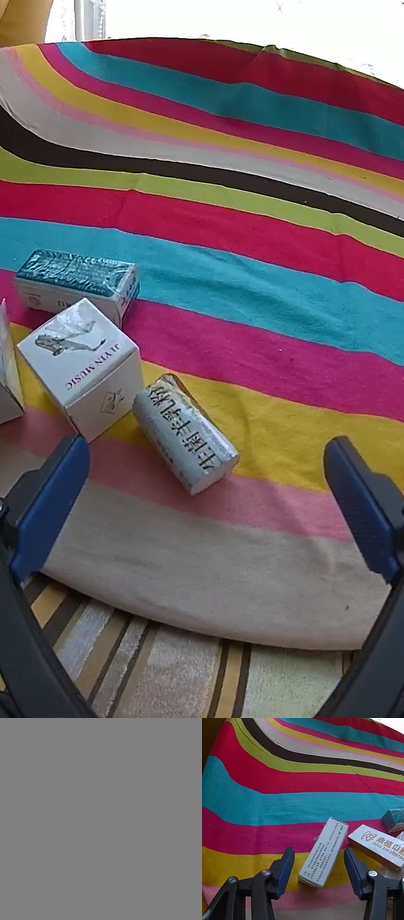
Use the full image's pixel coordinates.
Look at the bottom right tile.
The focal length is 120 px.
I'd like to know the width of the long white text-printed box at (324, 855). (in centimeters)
The breadth of the long white text-printed box at (324, 855) is about 2.3cm.
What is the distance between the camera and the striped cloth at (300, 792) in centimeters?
The depth at the striped cloth at (300, 792) is 20.3cm.
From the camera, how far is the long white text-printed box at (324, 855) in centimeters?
From the viewpoint of this photo, the long white text-printed box at (324, 855) is 10.6cm away.
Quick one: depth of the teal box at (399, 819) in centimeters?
Looking through the camera, the teal box at (399, 819) is about 15.2cm away.
